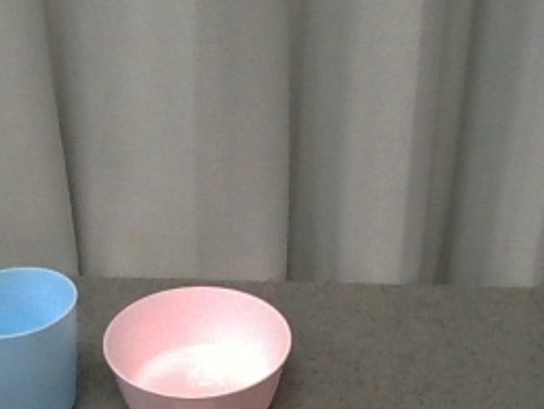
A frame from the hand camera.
Question: I'd like the distance from the camera to the spot at 190,308.
1) 58.7 centimetres 2) 28.0 centimetres 3) 13.4 centimetres
Answer: 1) 58.7 centimetres

Question: camera to the spot at 412,384 distance pls
1) 56.9 centimetres 2) 116.5 centimetres 3) 238.5 centimetres 4) 488.4 centimetres
Answer: 1) 56.9 centimetres

Question: Does the spot at 178,340 fall at a range of less than 86 centimetres from the camera?
1) No 2) Yes
Answer: 2) Yes

Question: Compute the depth of the spot at 85,169 in camera coordinates.
1) 66.5 centimetres 2) 7.0 centimetres 3) 14.9 centimetres 4) 31.4 centimetres
Answer: 1) 66.5 centimetres

Question: Roughly how far is the spot at 93,294 from the spot at 178,273 in the actual scene?
1) 7.3 centimetres 2) 3.5 centimetres
Answer: 1) 7.3 centimetres

Question: Estimate the camera's range to the spot at 93,294.
1) 19.4 centimetres 2) 36.0 centimetres 3) 66.8 centimetres
Answer: 3) 66.8 centimetres

Question: Estimate how far from the lens the spot at 178,273 is.
1) 40.6 centimetres 2) 69.8 centimetres
Answer: 2) 69.8 centimetres

